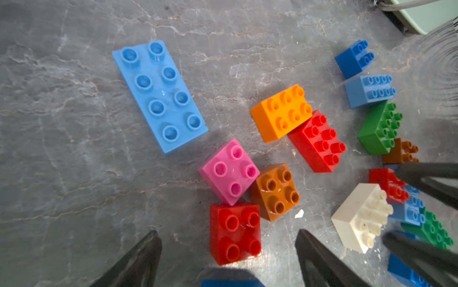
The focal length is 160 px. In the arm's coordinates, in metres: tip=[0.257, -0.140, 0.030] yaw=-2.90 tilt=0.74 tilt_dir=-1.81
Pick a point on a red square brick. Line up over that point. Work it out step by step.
Red square brick: pixel (235, 232)
Where the gripper would land: (223, 232)
Gap right in the image ≈ 0.009 m
Gap up in the image ≈ -0.001 m
Image right, in the arm's axes = (cos(yaw), sin(yaw)) = (cos(-2.90), sin(-2.90)) = (-0.971, -0.239)
Image up, in the arm's axes = (-sin(yaw), cos(yaw)) = (0.239, -0.971)
Move = gap right × image right + gap up × image up = 0.009 × (-0.971, -0.239) + (-0.001) × (0.239, -0.971) = (-0.009, -0.001) m
Target = tip + move = (0.257, -0.140) + (-0.009, -0.001) = (0.248, -0.141) m
Distance to move = √((-0.009)² + (-0.001)²) = 0.009 m
Lined up before the move (within 0.02 m)? 0.009 < 0.02, so yes
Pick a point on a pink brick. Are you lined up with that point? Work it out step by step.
Pink brick: pixel (229, 171)
Where the gripper would land: (223, 232)
Gap right in the image ≈ 0.006 m
Gap up in the image ≈ 0.036 m
Image right, in the arm's axes = (cos(yaw), sin(yaw)) = (cos(-2.90), sin(-2.90)) = (-0.971, -0.239)
Image up, in the arm's axes = (-sin(yaw), cos(yaw)) = (0.239, -0.971)
Move = gap right × image right + gap up × image up = 0.006 × (-0.971, -0.239) + 0.036 × (0.239, -0.971) = (0.003, -0.036) m
Target = tip + move = (0.257, -0.140) + (0.003, -0.036) = (0.260, -0.176) m
Distance to move = √(0.003² + (-0.036)²) = 0.036 m
Lined up (within 0.02 m)? 0.036 ≥ 0.02, so no
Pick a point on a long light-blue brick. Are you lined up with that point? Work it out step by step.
Long light-blue brick: pixel (159, 96)
Where the gripper would land: (223, 232)
Gap right in the image ≈ -0.041 m
Gap up in the image ≈ 0.078 m
Image right, in the arm's axes = (cos(yaw), sin(yaw)) = (cos(-2.90), sin(-2.90)) = (-0.971, -0.239)
Image up, in the arm's axes = (-sin(yaw), cos(yaw)) = (0.239, -0.971)
Move = gap right × image right + gap up × image up = -0.041 × (-0.971, -0.239) + 0.078 × (0.239, -0.971) = (0.058, -0.066) m
Target = tip + move = (0.257, -0.140) + (0.058, -0.066) = (0.315, -0.206) m
Distance to move = √(0.058² + (-0.066)²) = 0.088 m
Lined up (within 0.02 m)? 0.088 ≥ 0.02, so no
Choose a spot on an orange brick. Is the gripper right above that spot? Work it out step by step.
Orange brick: pixel (282, 113)
Where the gripper would land: (223, 232)
Gap right in the image ≈ 0.053 m
Gap up in the image ≈ 0.081 m
Image right, in the arm's axes = (cos(yaw), sin(yaw)) = (cos(-2.90), sin(-2.90)) = (-0.971, -0.239)
Image up, in the arm's axes = (-sin(yaw), cos(yaw)) = (0.239, -0.971)
Move = gap right × image right + gap up × image up = 0.053 × (-0.971, -0.239) + 0.081 × (0.239, -0.971) = (-0.032, -0.091) m
Target = tip + move = (0.257, -0.140) + (-0.032, -0.091) = (0.225, -0.231) m
Distance to move = √((-0.032)² + (-0.091)²) = 0.096 m
Lined up (within 0.02 m)? 0.096 ≥ 0.02, so no
